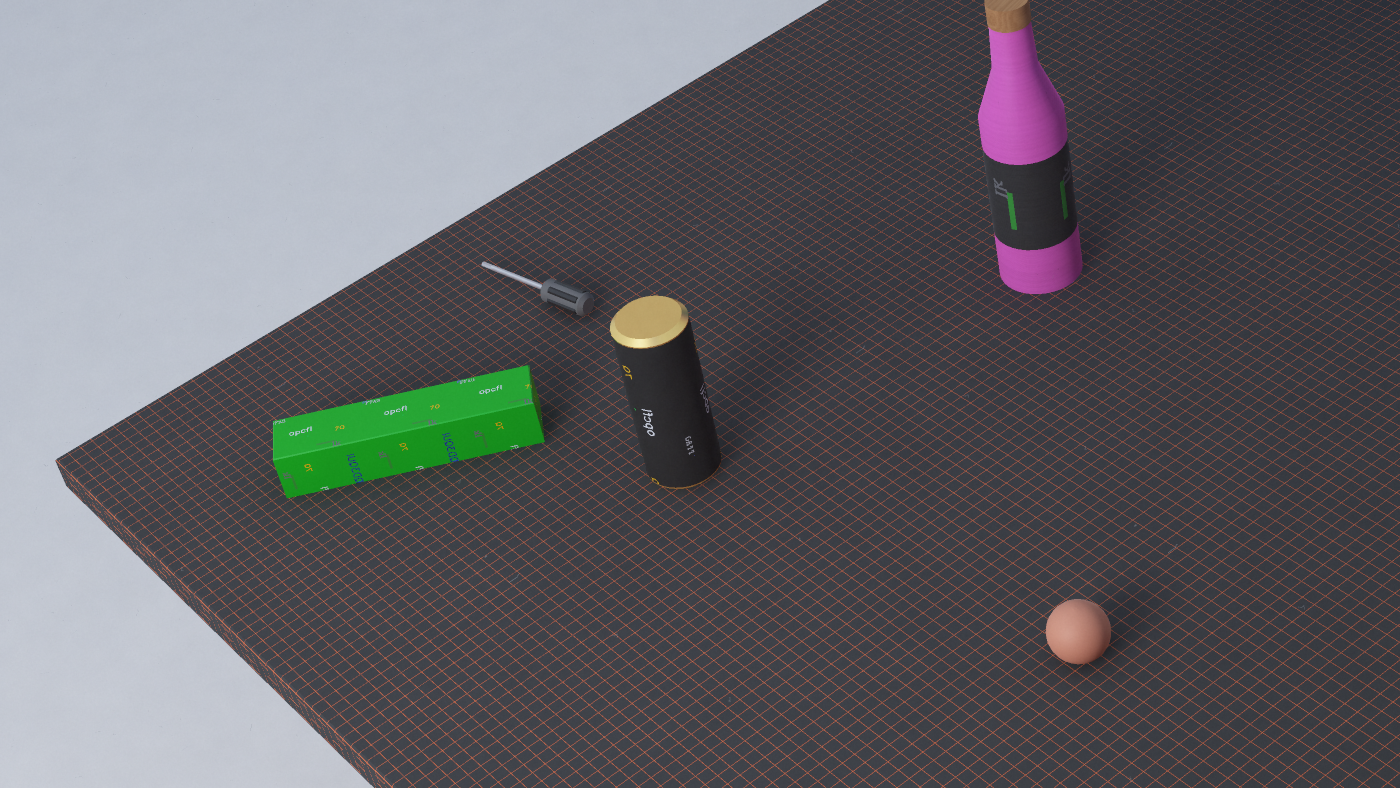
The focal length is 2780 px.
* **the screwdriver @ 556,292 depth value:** 2.07 m
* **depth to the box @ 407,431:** 1.95 m
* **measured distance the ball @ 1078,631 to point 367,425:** 0.55 m
